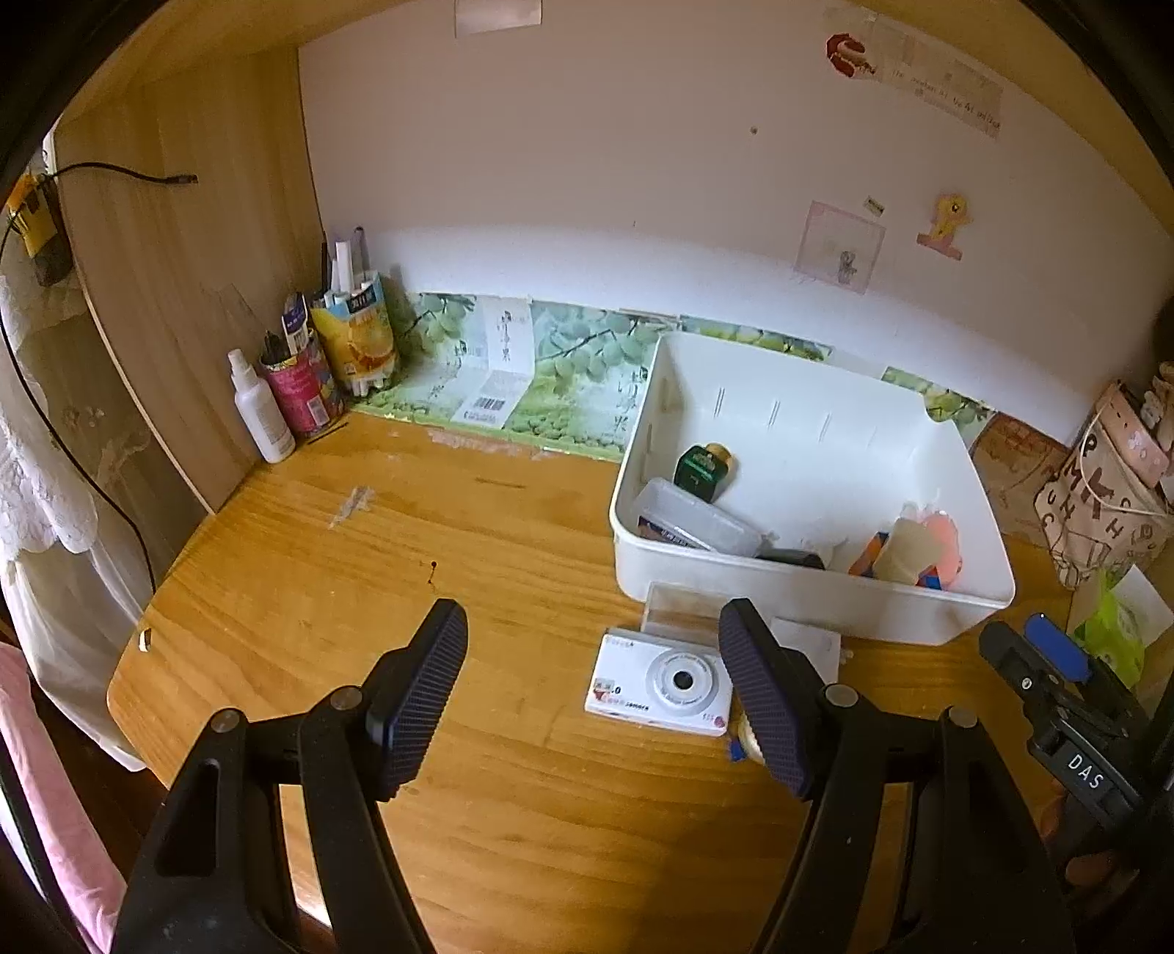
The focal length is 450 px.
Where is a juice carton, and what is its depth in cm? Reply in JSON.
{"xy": [356, 342], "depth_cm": 41.7}
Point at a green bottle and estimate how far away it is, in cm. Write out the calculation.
Position in the image: (703, 467)
Edges: (681, 456), (724, 479)
Size in the image = √((724 − 681)² + (479 − 456)²) = 49 px
Actual size ≈ 4.0 cm
Depth = focal length × actual size / size in the image = 450 × 4.0 / 49 = 36.7 cm
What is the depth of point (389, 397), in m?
0.475
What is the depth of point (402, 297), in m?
0.452
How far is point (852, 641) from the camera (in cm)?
28.6
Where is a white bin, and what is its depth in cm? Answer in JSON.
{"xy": [808, 595], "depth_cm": 24.9}
